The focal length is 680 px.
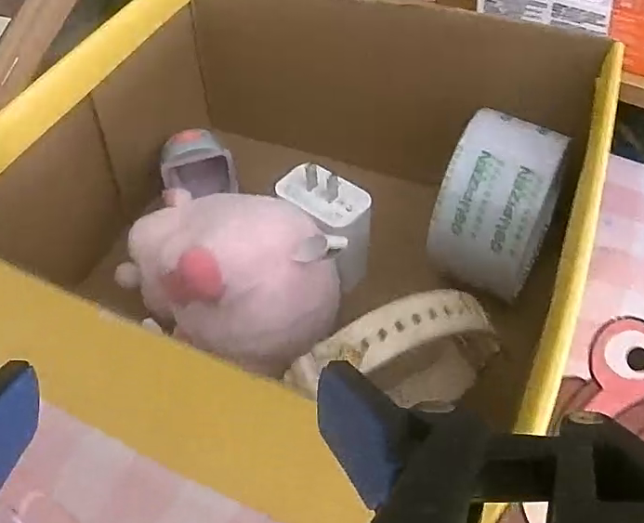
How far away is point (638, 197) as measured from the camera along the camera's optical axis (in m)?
0.384

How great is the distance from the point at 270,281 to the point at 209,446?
6.7 cm

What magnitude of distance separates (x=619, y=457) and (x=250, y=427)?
0.141 meters

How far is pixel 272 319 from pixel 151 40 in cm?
17.1

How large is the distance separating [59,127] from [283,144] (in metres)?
0.151

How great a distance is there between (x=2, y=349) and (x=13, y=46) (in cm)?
24.1

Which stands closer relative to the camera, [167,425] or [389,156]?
[167,425]

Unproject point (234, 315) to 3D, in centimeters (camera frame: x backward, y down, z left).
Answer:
(-26.5, 2.1, 3.3)

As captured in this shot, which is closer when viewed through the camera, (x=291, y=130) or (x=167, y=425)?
(x=167, y=425)

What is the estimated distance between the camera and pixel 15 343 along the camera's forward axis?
26.0cm

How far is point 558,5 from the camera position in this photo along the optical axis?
393 millimetres

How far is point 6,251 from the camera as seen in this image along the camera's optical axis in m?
0.289

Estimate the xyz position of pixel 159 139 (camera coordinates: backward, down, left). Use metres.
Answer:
(-0.377, -0.068, 0.090)

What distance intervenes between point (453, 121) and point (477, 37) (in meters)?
0.050

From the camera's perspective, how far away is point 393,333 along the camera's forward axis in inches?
9.65

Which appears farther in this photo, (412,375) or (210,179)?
(210,179)

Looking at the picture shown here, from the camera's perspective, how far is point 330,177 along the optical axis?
12.80 inches

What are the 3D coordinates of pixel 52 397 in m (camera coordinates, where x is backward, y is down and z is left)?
(-0.291, 0.063, 0.119)

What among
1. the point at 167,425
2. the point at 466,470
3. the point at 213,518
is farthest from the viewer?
the point at 213,518

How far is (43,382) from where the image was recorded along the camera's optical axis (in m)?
0.281

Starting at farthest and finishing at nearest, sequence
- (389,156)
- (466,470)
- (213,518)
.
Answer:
(389,156), (213,518), (466,470)

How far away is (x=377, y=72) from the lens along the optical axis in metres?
0.354

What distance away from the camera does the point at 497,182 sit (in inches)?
11.27
